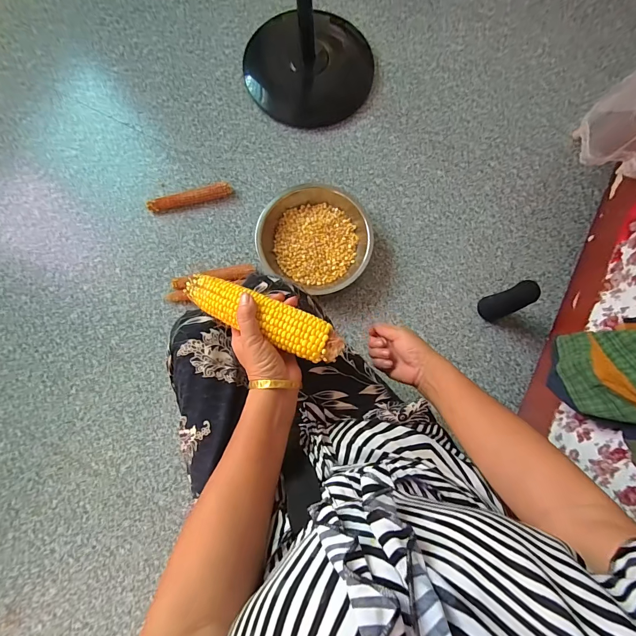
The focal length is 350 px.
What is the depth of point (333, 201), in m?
0.853
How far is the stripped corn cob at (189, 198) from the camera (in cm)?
93.1
